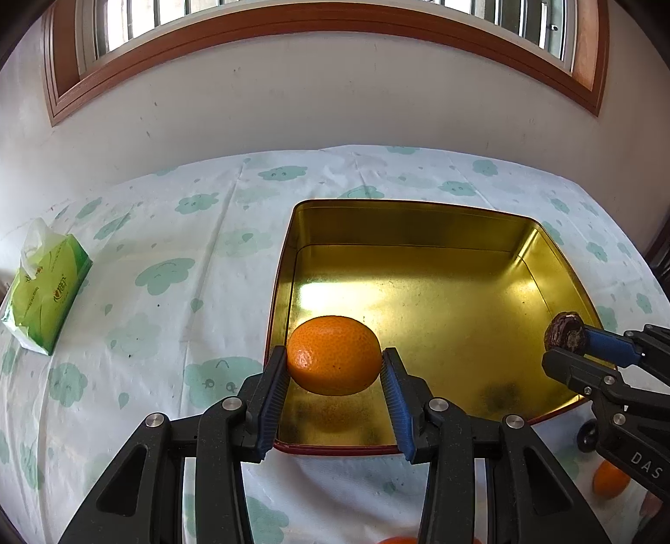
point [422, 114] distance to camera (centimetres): 47.8
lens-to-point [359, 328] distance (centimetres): 10.7
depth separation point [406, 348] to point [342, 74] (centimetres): 24.1
